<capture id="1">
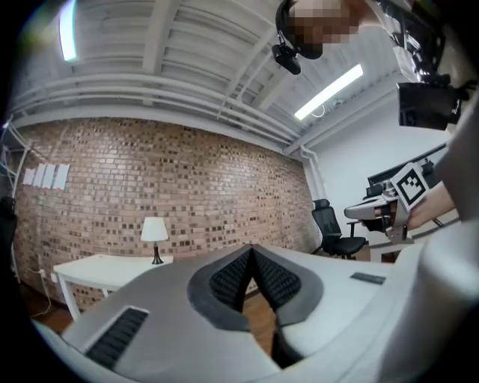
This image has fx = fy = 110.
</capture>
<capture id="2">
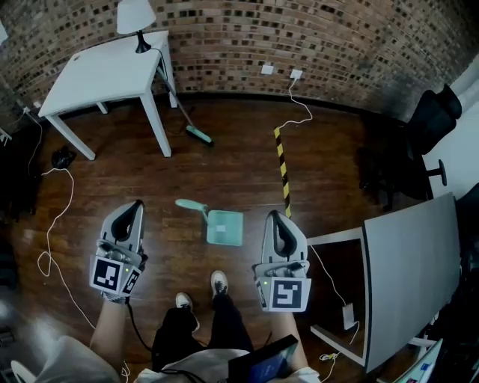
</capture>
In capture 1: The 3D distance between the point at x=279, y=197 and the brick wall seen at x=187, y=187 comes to 142 cm.
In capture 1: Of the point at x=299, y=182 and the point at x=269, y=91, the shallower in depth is the point at x=269, y=91.
